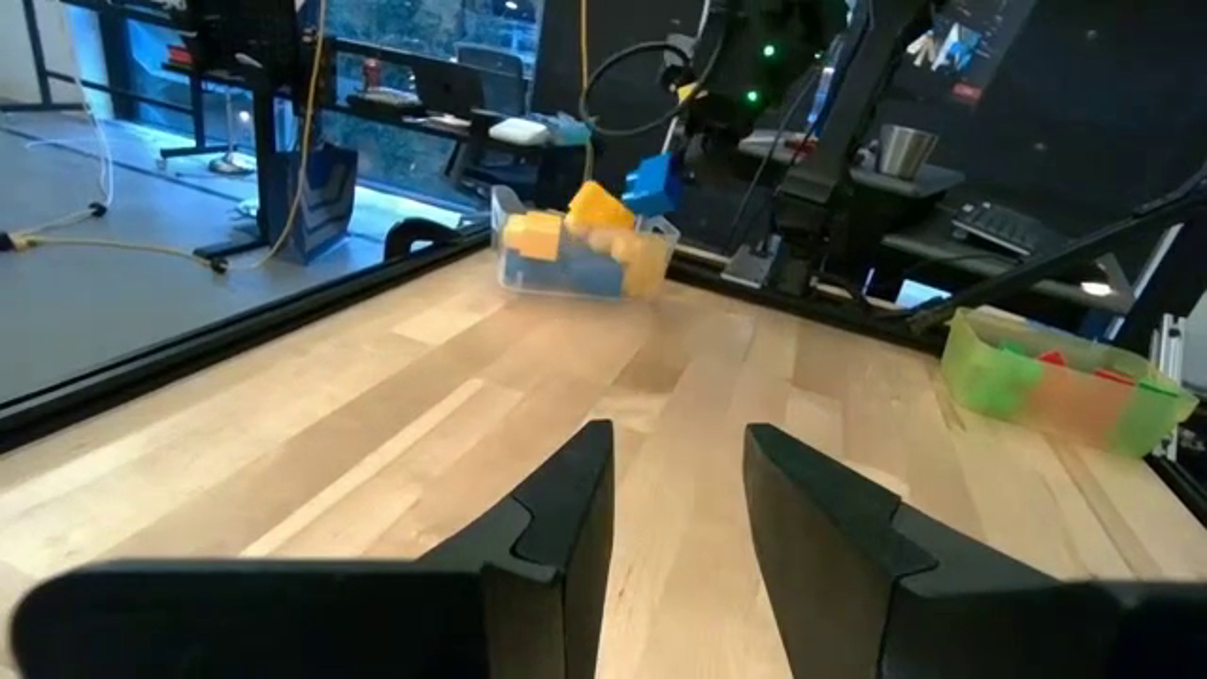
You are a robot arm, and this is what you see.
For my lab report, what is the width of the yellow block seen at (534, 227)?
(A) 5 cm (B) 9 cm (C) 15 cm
A
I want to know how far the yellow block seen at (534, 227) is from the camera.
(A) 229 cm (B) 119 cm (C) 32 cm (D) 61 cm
D
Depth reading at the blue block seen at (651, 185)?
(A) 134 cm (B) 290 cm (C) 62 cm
C
